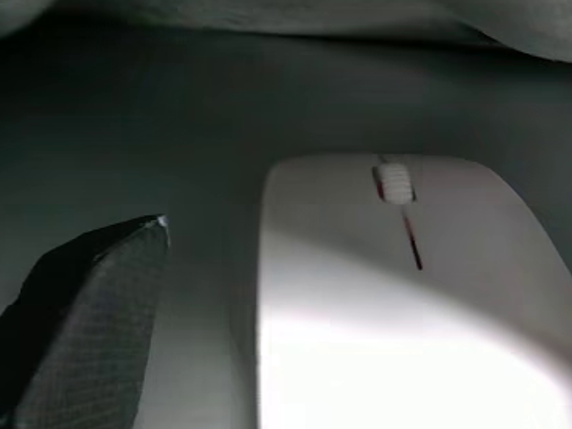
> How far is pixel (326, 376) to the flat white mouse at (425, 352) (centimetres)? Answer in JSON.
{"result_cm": 1.6}
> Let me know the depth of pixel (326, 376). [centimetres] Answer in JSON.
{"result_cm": 9.5}
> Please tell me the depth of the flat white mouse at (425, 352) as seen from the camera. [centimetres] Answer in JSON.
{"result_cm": 9.7}
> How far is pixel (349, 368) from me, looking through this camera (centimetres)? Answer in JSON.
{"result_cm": 9.6}
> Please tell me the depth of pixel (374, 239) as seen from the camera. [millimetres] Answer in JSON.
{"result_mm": 117}
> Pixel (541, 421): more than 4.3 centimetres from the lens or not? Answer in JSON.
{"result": true}
